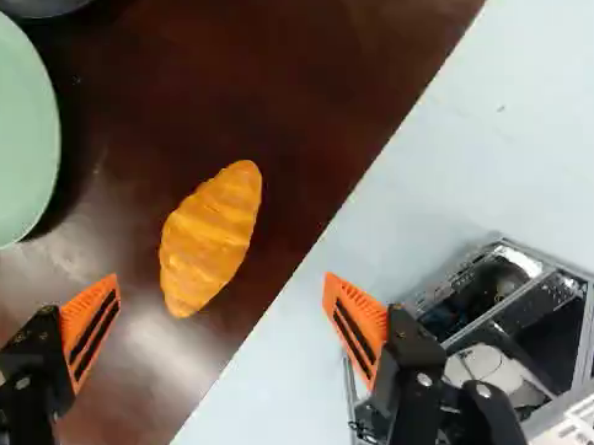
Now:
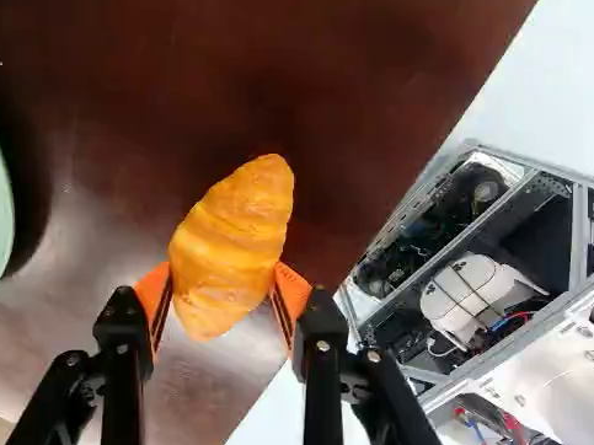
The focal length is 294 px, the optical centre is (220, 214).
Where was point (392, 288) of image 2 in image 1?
hidden
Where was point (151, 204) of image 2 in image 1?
[152, 192]
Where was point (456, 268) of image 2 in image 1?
[462, 356]
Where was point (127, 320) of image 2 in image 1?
moved
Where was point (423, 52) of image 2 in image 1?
[353, 103]
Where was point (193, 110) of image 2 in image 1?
[193, 125]
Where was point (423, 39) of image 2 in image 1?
[353, 95]
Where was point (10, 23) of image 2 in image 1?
[90, 56]
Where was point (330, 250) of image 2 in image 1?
[279, 250]
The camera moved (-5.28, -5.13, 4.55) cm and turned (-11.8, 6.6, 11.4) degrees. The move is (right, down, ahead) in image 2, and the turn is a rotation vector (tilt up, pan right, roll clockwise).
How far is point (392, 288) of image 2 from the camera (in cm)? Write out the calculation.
In image 1: hidden, so can't triangulate
Depth: about 87.5 cm
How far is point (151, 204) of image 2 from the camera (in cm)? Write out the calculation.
In image 1: (152, 192)
Lens distortion: small
With the camera's turn undone = (152, 192) rotated by (11.8, -6.6, -11.4) degrees = (103, 146)
Parallax in y = 146 - 204 = -58 px
Pixels from centre = 146 - 214 = -68 px
Depth = (focal length * move down - pixels from centre * move ahead) / parallax = (294 * (-5.13) - (-68) * 4.55) / (-58) = (-1508.22 - (-309.4)) / (-58) = -1198.82 / (-58) = 20.7 cm
